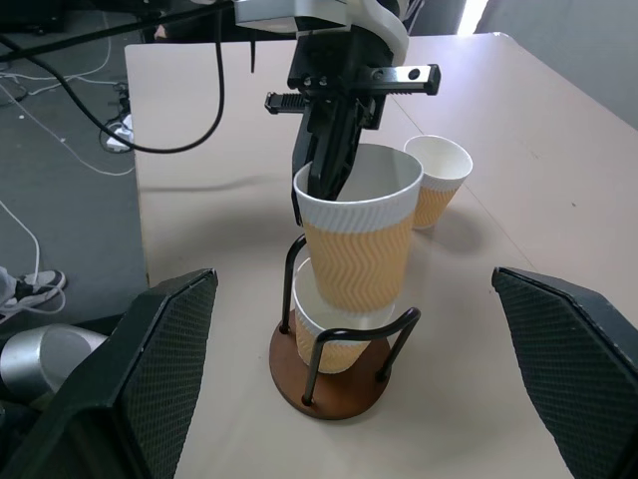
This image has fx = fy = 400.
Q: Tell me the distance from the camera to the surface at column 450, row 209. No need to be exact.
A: around 470 mm
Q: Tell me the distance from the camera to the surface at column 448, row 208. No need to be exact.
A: around 471 mm
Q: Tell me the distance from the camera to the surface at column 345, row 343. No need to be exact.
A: around 257 mm
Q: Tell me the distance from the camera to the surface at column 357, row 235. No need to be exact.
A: around 201 mm
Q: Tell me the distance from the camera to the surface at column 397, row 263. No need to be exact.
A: around 227 mm
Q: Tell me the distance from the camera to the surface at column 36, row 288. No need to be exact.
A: around 1186 mm
